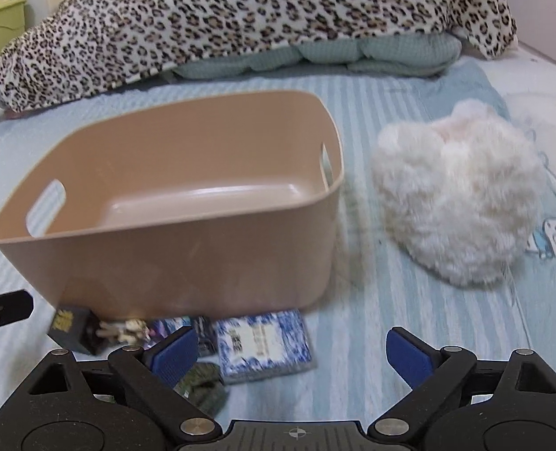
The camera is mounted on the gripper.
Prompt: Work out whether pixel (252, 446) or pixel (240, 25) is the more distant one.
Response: Pixel (240, 25)

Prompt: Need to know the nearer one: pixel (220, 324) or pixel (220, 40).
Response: Pixel (220, 324)

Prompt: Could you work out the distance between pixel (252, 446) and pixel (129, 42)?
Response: 82.7 cm

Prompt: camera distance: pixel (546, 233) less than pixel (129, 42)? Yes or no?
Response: Yes

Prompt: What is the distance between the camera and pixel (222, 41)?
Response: 63.6 cm

